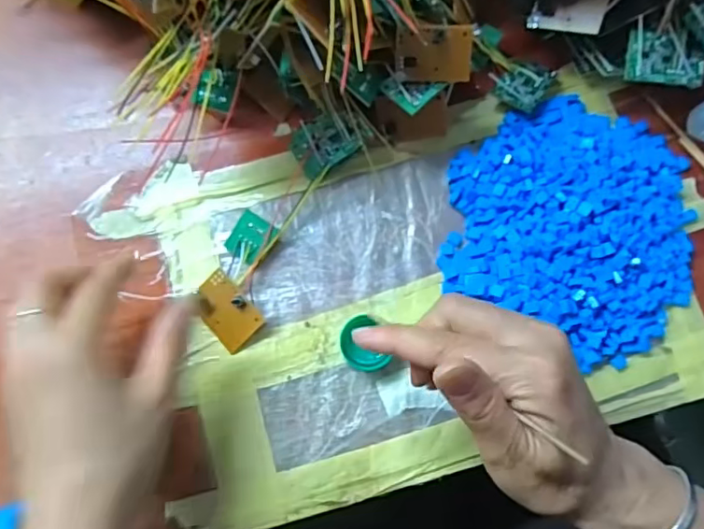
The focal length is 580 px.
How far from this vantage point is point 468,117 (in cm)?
38.5

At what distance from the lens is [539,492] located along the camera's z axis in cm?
24.5

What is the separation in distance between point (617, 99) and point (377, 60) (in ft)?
0.571

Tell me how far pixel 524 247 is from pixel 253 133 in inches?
7.41

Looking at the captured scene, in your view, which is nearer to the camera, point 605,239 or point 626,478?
point 626,478

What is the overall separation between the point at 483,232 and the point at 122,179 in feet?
0.762

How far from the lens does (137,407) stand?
0.259m

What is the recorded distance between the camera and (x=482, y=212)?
0.362 m

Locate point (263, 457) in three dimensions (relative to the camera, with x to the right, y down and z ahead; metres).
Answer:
(-0.051, 0.111, 0.333)

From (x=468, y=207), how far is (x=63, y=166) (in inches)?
10.37

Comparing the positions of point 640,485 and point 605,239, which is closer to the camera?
point 640,485

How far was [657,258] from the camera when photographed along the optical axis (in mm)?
354

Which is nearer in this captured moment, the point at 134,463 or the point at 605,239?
the point at 134,463

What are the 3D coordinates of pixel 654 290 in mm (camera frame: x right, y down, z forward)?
(183, 16, 349)

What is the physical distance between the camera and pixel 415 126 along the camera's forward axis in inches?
14.62

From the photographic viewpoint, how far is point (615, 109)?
0.392m

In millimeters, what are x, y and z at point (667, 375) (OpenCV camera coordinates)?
(191, 67, 350)

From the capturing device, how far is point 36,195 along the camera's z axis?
1.215 feet

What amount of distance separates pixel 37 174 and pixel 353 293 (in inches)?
8.62

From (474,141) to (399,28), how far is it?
0.091 meters

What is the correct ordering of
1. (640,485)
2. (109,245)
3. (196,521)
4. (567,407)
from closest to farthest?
(567,407) < (640,485) < (196,521) < (109,245)

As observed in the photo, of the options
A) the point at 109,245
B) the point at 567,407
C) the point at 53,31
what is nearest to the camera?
the point at 567,407

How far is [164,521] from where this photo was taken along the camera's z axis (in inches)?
12.76
